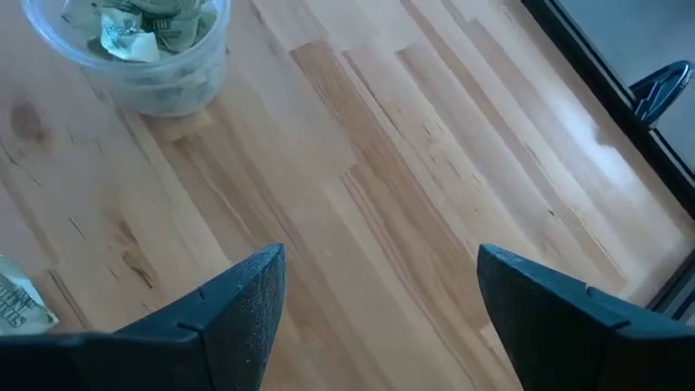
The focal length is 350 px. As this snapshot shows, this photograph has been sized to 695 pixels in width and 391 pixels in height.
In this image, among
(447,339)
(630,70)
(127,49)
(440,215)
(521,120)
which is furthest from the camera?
(630,70)

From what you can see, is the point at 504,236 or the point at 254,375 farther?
the point at 504,236

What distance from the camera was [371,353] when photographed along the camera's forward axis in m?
0.26

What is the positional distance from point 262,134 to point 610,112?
1.222 feet

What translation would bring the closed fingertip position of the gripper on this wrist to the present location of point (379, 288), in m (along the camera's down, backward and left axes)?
(0.052, -0.165, -0.010)

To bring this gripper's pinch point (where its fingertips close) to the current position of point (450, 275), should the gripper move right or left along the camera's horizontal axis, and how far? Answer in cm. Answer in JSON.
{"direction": "right", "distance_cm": 7.0}

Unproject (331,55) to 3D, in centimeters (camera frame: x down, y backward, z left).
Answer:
(-12.9, -32.0, 1.9)

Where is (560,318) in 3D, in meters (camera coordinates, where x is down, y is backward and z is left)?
(0.024, -0.070, -0.042)

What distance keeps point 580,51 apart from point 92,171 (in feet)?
1.56

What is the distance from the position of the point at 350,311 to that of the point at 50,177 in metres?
0.23

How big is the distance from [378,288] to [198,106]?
0.645 feet

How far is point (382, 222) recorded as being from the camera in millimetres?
290

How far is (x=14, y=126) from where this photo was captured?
0.801 feet

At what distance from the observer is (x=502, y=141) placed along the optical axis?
340 millimetres

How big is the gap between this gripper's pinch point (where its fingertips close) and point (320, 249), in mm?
168

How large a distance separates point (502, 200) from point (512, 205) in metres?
0.01

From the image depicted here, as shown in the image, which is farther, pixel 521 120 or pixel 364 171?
pixel 521 120

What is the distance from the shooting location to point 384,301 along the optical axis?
0.896 feet

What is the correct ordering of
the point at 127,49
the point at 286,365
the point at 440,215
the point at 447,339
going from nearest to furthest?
the point at 127,49 < the point at 286,365 < the point at 447,339 < the point at 440,215

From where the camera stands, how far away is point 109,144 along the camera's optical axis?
0.26 meters

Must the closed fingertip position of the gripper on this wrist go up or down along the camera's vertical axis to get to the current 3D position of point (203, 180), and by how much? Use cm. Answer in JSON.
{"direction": "up", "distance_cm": 3.1}

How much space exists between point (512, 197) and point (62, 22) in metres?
0.35

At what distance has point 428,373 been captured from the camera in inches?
10.49

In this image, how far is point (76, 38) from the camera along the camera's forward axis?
0.21 metres

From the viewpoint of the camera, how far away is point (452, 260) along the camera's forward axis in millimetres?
295

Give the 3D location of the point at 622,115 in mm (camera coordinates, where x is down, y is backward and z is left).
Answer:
(-89, -379, -292)

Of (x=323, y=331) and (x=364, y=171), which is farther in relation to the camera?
(x=364, y=171)
